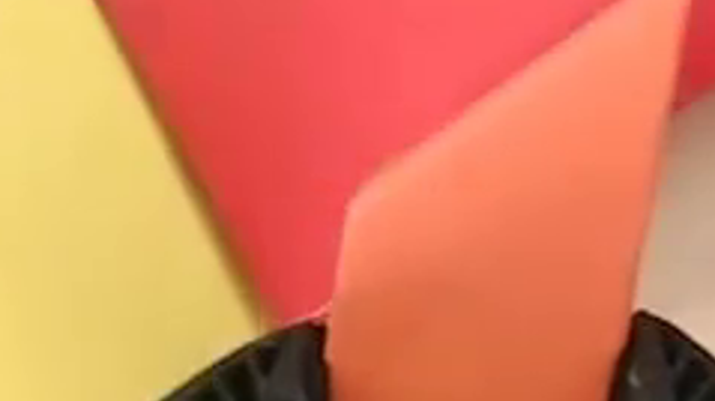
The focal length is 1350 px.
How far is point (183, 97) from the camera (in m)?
0.150
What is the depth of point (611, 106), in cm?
11.3
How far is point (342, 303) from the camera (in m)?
0.116
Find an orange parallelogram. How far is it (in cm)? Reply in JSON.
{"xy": [471, 330], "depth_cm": 11.5}
